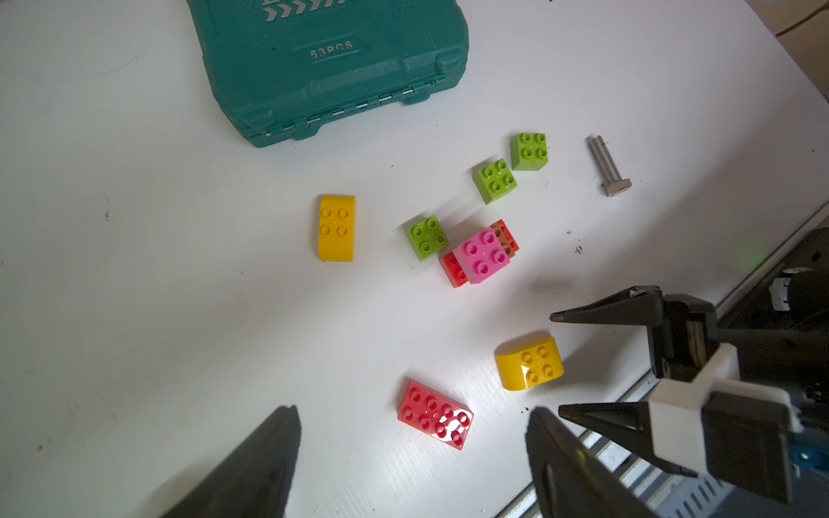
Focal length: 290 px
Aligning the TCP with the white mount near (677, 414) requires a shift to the right.
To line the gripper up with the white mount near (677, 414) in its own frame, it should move 14.5 cm right and 5.5 cm down.
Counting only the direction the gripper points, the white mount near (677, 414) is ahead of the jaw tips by 4.3 cm.
